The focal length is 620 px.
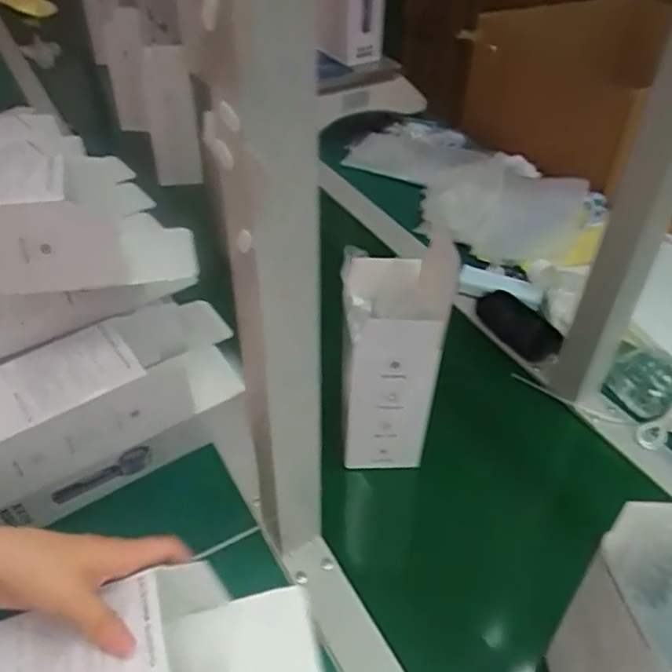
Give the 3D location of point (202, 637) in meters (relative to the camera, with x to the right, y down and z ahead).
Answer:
(-0.096, 0.219, 0.448)

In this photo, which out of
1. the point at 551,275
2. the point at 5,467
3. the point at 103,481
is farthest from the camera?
the point at 551,275

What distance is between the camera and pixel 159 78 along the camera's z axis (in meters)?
0.88

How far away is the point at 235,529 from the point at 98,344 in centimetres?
20.1

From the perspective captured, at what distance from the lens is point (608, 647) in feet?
1.23

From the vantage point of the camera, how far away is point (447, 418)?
28.70 inches

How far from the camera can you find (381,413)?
0.55 m

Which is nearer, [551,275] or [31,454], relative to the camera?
[31,454]

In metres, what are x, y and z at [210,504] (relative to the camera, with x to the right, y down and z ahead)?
(-0.114, 0.153, 0.563)

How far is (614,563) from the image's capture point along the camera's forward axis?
0.36 meters

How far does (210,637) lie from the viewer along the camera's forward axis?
1.467 ft

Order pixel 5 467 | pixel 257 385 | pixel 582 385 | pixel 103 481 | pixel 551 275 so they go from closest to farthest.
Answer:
1. pixel 257 385
2. pixel 5 467
3. pixel 103 481
4. pixel 582 385
5. pixel 551 275

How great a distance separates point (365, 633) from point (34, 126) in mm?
600

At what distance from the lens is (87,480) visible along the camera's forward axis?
52.9 centimetres

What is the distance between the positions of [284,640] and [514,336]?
0.45 metres

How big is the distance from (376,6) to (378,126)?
24.1 cm

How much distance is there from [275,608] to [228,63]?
36.5cm

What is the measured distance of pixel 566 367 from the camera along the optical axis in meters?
0.67

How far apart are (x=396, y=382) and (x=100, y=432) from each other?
24.5 cm

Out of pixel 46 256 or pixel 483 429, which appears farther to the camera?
pixel 483 429

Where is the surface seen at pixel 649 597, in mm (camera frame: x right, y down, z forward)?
(189, 158, 372)

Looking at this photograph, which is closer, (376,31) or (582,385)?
(582,385)

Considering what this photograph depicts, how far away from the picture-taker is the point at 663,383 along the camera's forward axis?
61.4cm
